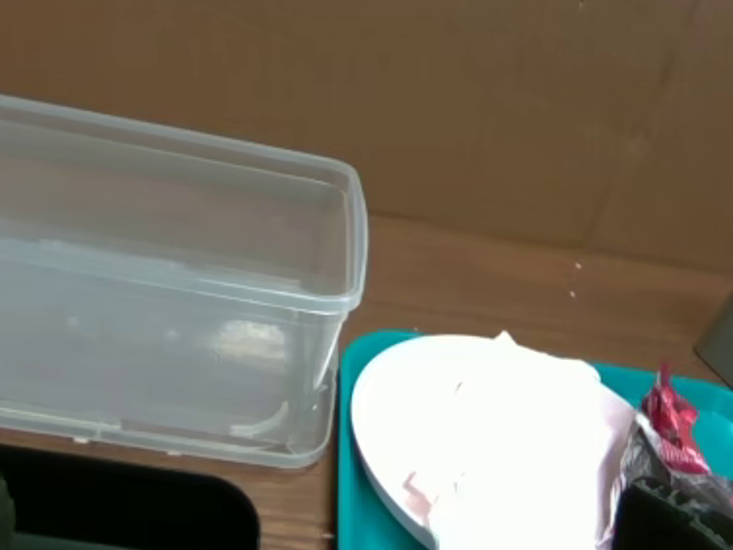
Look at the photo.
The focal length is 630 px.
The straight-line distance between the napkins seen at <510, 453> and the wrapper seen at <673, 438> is 84 millimetres.
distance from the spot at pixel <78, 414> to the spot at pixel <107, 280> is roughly 93 millimetres
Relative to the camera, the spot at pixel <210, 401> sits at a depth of 309 millimetres.
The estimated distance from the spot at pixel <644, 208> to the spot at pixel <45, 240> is 553 millimetres.
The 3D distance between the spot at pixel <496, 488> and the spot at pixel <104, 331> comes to 213 millimetres.
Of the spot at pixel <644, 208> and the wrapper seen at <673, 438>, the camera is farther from the spot at pixel <644, 208>.
